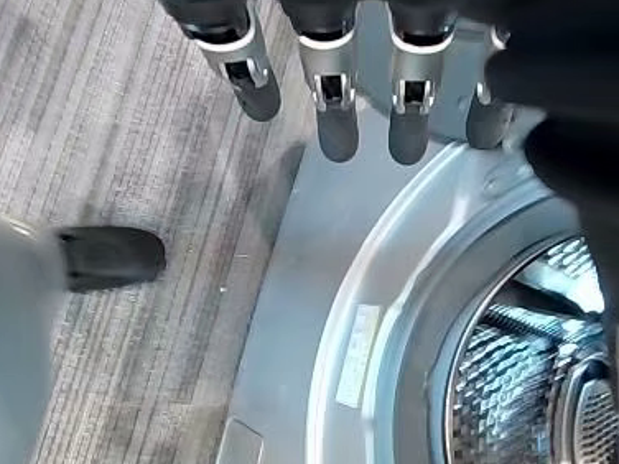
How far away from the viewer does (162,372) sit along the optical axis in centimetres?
59.2

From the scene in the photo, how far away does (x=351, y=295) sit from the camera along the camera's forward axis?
1.491 feet

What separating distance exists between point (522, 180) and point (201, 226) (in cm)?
38.5

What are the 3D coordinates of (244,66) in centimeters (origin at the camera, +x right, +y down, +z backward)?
(-1.6, -4.2, -14.0)

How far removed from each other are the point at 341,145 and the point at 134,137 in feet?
1.52

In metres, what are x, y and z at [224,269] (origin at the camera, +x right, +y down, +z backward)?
(-0.098, 0.045, -0.632)

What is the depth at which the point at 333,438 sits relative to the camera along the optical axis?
417 mm

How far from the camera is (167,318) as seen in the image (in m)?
0.60

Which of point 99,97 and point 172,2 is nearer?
point 172,2

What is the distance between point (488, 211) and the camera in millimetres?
380

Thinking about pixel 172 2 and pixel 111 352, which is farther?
pixel 111 352

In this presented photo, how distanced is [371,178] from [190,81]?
0.850ft

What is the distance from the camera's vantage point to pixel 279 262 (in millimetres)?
613

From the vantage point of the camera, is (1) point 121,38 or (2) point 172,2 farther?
(1) point 121,38

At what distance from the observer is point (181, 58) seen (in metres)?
0.63

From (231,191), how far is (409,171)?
10.41 inches

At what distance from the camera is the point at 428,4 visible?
61 millimetres
